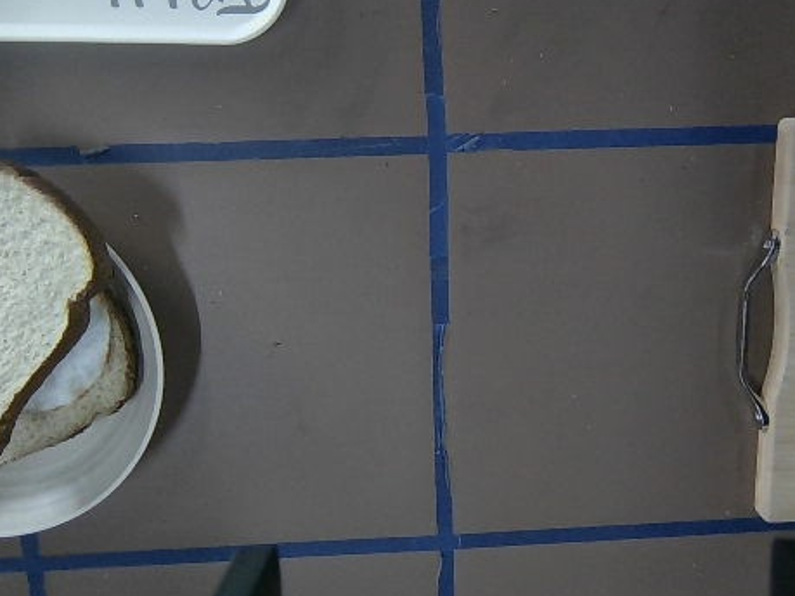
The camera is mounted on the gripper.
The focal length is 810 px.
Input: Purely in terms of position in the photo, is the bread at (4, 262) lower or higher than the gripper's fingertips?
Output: higher
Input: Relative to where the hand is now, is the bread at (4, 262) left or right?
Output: left
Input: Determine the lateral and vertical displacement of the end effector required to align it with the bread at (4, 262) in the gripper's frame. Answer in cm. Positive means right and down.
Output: (-23.6, -3.5)
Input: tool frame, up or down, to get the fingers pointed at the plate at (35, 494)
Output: down
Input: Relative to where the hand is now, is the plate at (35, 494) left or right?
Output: left
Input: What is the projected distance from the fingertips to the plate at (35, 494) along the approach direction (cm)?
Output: 28.2
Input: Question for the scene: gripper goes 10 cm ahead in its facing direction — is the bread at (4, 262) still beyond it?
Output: yes
